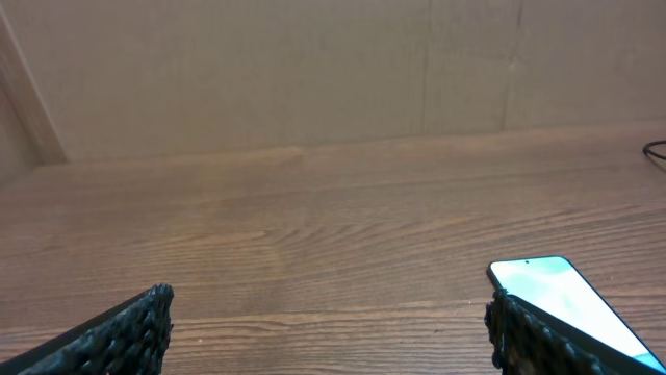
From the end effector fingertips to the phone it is twenty-eight centimetres.
